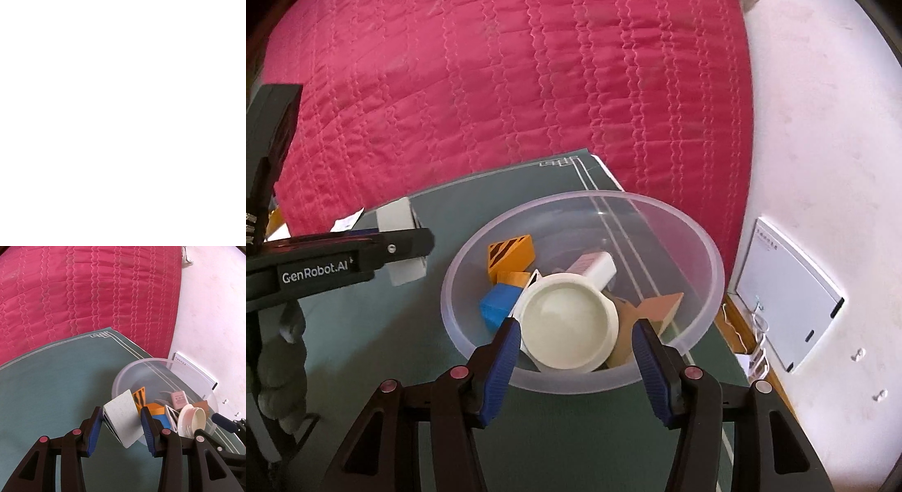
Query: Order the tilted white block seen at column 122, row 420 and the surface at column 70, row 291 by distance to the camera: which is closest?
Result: tilted white block seen at column 122, row 420
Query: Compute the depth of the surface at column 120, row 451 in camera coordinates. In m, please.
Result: 0.145
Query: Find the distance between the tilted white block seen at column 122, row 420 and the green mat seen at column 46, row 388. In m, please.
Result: 0.230
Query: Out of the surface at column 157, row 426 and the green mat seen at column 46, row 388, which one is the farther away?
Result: green mat seen at column 46, row 388
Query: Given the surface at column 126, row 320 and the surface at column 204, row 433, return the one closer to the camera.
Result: surface at column 204, row 433
